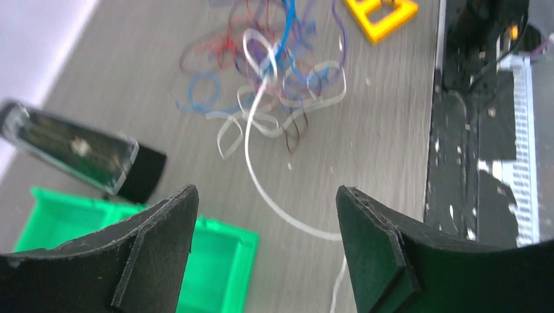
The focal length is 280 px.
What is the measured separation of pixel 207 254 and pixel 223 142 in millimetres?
172

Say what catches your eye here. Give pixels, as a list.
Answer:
- white cable (248,153)

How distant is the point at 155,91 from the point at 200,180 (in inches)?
7.96

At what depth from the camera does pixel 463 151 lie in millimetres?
389

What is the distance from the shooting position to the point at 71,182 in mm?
478

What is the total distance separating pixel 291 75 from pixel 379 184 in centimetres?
22.9

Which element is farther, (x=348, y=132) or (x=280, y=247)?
(x=348, y=132)

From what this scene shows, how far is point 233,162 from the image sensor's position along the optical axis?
442mm

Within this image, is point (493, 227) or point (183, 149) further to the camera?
point (183, 149)

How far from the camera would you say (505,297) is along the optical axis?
48 millimetres

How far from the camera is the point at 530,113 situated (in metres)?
0.39

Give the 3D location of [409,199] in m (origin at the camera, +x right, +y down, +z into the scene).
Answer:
(0.180, 0.057, 0.380)

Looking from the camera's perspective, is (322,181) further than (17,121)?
Yes

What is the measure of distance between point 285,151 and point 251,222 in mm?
117

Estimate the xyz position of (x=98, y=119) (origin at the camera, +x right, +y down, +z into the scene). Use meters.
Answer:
(-0.327, -0.069, 0.515)

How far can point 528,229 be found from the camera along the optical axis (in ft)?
1.12

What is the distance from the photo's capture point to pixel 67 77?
56.6cm

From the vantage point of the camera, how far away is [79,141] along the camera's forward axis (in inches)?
13.18
